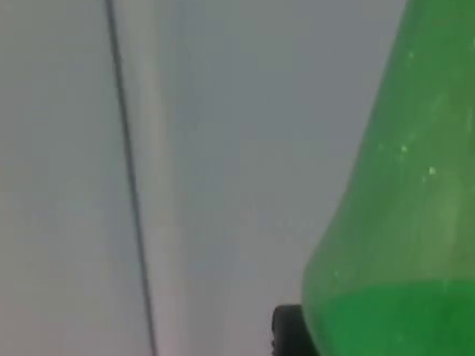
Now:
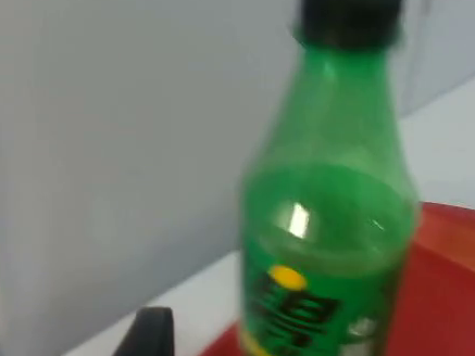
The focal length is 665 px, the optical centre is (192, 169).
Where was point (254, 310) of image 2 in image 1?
out of view
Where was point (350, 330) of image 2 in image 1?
out of view
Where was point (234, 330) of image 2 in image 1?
out of view
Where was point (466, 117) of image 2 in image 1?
out of view
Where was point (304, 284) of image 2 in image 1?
out of view
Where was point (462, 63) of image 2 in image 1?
out of view
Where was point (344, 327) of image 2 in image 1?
out of view
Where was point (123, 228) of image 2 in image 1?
out of view
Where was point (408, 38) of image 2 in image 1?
out of view
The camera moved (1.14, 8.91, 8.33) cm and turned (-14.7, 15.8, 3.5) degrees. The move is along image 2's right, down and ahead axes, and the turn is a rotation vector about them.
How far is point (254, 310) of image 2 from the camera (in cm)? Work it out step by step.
Same point in image 1: out of view, so can't triangulate
Depth ≈ 24.6 cm
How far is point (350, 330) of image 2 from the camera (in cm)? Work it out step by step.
Same point in image 1: out of view, so can't triangulate
Depth ≈ 23.0 cm
